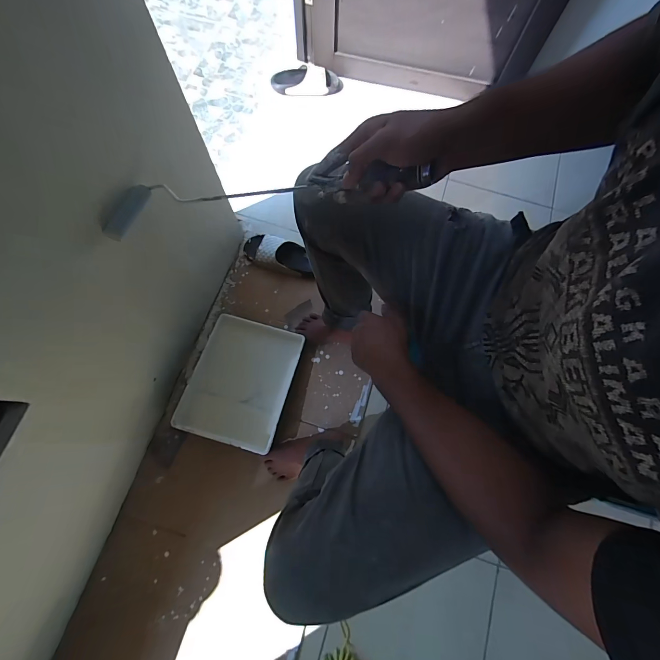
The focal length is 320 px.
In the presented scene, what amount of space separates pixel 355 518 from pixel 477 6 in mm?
1452

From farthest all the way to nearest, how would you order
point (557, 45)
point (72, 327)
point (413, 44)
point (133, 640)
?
point (413, 44) → point (557, 45) → point (133, 640) → point (72, 327)

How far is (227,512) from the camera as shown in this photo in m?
0.883

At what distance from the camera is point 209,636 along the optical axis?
787 millimetres

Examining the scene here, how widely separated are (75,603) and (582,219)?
1.308m

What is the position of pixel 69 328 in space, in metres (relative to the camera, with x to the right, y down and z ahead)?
(-0.457, -0.002, 0.559)

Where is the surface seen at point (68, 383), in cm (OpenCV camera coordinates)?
(-47.4, 9.6, 57.6)

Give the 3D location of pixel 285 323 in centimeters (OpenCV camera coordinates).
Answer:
(-14.3, -2.1, 103.1)

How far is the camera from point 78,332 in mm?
571

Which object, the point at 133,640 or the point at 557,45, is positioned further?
the point at 557,45

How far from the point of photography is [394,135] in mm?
317

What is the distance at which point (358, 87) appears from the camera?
4.293 ft

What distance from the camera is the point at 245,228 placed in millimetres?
1121

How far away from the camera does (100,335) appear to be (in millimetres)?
610

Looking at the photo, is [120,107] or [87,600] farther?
[87,600]

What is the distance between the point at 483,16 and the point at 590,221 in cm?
124.1

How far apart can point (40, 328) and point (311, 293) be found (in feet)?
2.224

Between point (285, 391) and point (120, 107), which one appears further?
point (285, 391)

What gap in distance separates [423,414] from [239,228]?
0.954 metres

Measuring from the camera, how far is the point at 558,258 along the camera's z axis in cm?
28.7

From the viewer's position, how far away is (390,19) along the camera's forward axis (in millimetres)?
1097

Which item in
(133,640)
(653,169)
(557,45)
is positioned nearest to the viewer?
(653,169)

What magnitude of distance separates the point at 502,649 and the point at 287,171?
173.2cm
